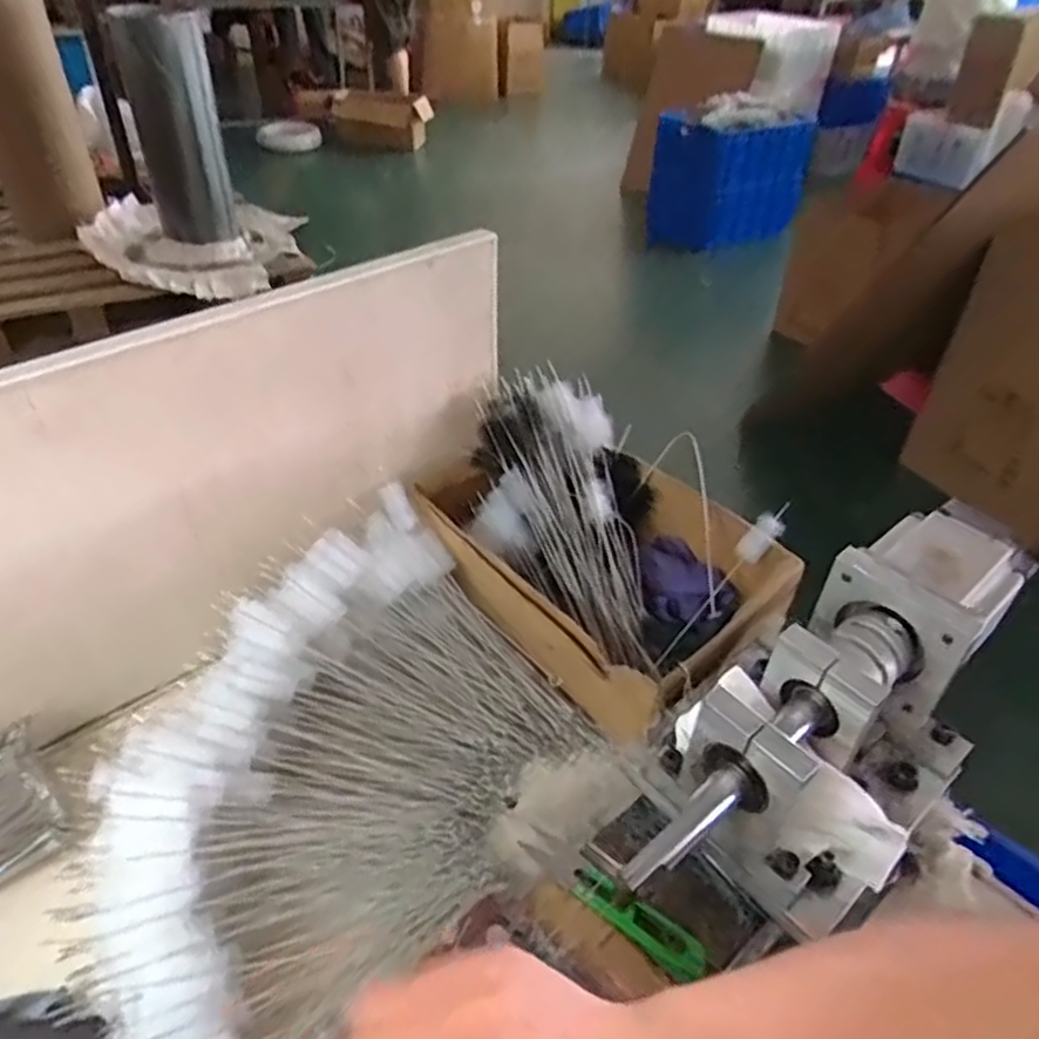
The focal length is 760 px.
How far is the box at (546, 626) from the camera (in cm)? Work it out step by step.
Endpoints: (455, 461), (687, 692)
Actual size ~ 27.0 cm
Apparent size = sqrt((687 - 455)**2 + (692 - 461)**2) = 327 px
Distance = focal length * actual size / apparent size = 760 * 27.0 / 327 = 62.8 cm
